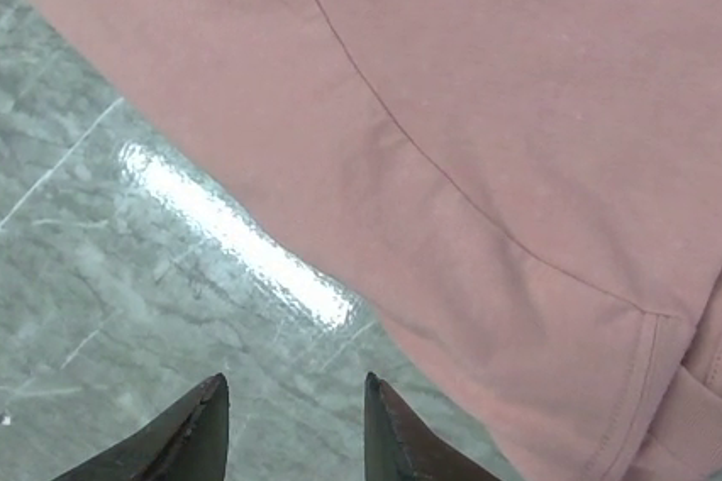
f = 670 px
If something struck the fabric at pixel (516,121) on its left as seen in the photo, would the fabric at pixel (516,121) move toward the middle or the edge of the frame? the edge
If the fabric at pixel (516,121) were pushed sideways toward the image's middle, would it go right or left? left
